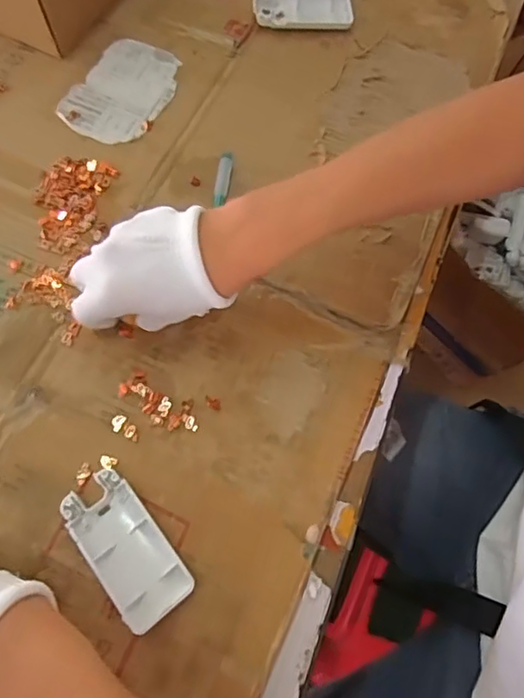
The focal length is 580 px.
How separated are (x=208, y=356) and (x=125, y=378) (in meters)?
0.062

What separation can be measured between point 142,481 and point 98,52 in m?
0.392

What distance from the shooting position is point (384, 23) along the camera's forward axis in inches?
21.10

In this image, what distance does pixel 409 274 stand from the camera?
0.454 m

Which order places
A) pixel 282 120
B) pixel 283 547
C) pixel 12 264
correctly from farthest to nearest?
pixel 282 120 > pixel 12 264 > pixel 283 547

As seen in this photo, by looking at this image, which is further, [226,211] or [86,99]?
[86,99]

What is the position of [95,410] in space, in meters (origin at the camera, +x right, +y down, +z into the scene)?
(-0.119, 0.042, 0.415)

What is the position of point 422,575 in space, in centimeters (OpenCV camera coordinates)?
(14.5, 20.2, 55.3)

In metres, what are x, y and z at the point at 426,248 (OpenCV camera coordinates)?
(0.135, -0.084, 0.472)

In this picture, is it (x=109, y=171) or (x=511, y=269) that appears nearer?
(x=109, y=171)

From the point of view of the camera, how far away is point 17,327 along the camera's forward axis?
1.398 feet

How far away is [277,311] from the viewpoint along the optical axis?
44.4 centimetres

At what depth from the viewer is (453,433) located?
22.72 inches

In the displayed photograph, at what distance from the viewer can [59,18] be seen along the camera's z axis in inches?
18.69

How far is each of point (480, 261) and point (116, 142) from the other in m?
0.463

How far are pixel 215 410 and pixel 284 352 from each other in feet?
0.220

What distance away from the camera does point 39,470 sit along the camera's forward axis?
40.2 cm

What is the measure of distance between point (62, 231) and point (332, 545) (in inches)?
12.15

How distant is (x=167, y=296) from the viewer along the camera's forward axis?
1.186 ft

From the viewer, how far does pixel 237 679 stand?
1.217ft

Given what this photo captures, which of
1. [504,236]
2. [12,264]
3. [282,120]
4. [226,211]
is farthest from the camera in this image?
[504,236]

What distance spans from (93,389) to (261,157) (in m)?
0.239

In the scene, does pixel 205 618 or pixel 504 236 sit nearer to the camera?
pixel 205 618
